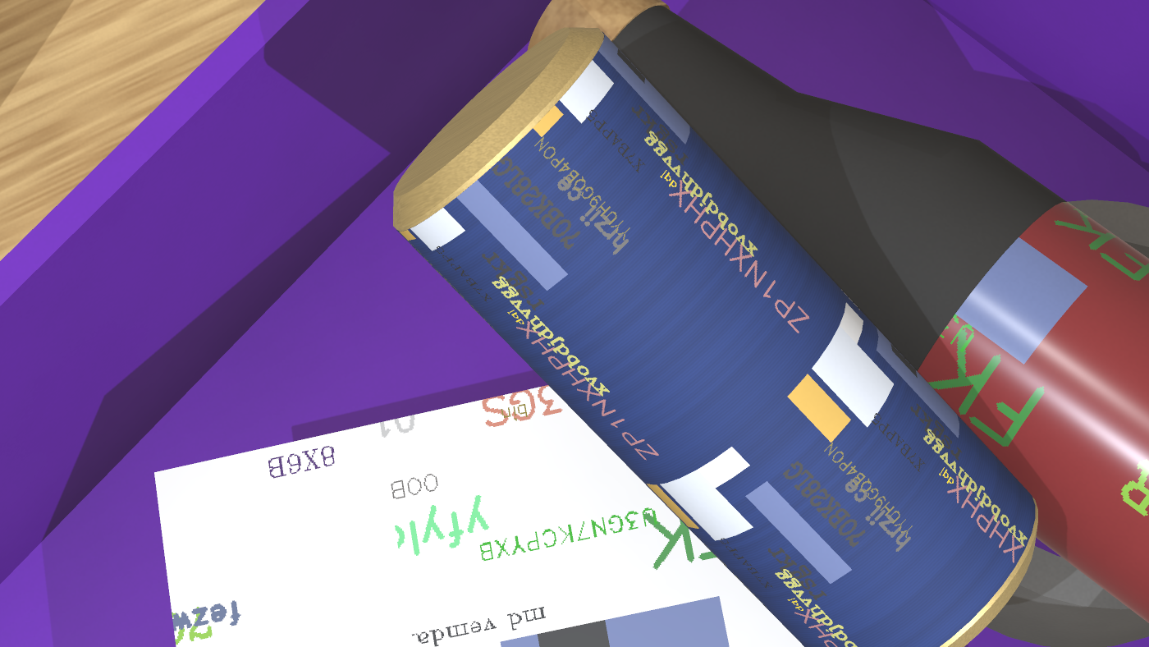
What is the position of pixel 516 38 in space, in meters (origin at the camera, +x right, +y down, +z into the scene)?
(-0.015, -0.073, 0.588)

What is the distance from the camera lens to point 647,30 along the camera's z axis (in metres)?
0.503

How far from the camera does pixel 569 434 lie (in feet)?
1.602

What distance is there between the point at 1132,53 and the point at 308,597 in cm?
23.0

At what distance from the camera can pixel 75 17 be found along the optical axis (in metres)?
0.604

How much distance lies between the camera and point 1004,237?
46.3cm

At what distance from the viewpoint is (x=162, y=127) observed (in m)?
0.464

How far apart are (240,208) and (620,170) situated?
13.7cm

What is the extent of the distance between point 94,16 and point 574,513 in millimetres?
212

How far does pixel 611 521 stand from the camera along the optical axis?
482mm

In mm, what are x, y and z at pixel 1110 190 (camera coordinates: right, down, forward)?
(135, -34, 581)

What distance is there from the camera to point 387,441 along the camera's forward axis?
49.5 centimetres

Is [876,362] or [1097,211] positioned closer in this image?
[876,362]

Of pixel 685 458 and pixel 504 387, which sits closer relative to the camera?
pixel 685 458

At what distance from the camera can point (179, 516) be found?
1.636 feet

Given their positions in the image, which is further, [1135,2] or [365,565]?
[1135,2]

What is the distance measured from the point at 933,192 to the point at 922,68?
0.132m
